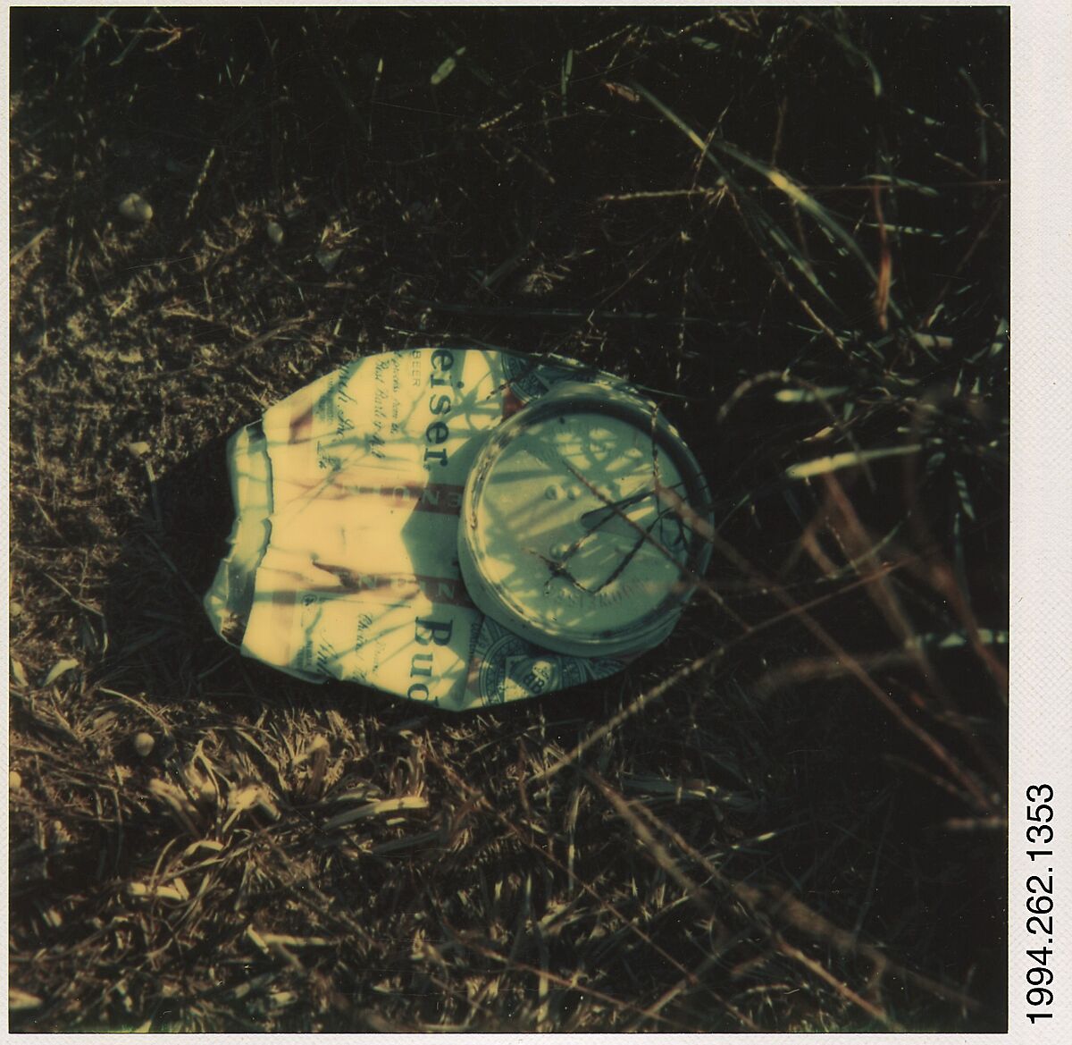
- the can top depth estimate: 308 mm
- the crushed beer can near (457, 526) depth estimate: 314 mm
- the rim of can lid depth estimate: 308 mm
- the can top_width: 64 mm
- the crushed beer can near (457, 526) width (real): 87 mm
